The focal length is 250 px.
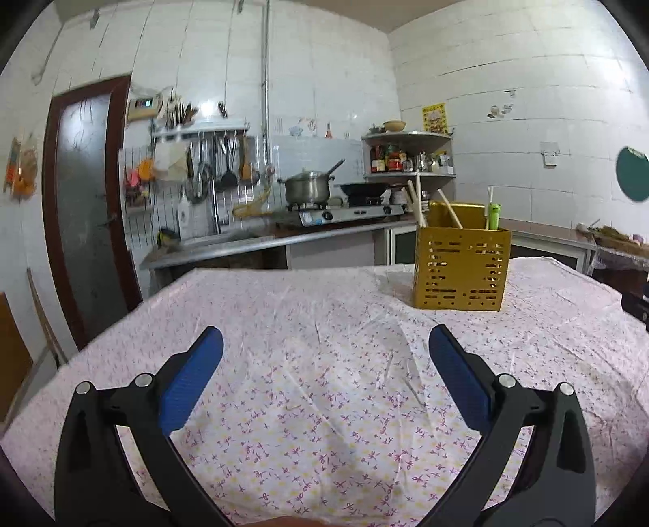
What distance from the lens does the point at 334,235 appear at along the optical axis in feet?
3.759

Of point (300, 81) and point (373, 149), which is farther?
point (373, 149)

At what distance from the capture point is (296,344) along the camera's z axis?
0.989 feet

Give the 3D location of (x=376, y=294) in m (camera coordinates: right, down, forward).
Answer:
(0.093, 0.064, 0.438)

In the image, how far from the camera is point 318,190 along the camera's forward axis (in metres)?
1.284

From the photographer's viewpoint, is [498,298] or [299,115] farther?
[299,115]

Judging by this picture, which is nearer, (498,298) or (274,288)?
(498,298)

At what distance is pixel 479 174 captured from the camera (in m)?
1.570

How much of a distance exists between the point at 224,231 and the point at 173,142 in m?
0.602

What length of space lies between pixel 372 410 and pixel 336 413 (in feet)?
0.107

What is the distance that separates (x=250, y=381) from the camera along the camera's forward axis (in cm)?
23.1

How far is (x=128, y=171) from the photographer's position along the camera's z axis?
3.342ft

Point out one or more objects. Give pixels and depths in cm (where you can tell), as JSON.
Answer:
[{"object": "floral tablecloth", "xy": [325, 365], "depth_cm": 25.9}, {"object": "yellow slotted utensil holder", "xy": [461, 270], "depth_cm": 34.1}, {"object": "pot", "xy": [306, 189], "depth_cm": 126.3}, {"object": "corner shelf", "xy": [408, 156], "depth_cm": 192.8}, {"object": "dark door", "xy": [81, 211]}, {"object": "wok", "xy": [363, 189], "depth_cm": 146.9}]

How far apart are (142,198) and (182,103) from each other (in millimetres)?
619

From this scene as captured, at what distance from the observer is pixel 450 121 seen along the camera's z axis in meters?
1.647

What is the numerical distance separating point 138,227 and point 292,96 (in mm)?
1327

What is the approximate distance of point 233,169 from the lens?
133.1 centimetres

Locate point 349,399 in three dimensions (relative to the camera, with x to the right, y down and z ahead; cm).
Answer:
(2.4, 13.1, 20.7)
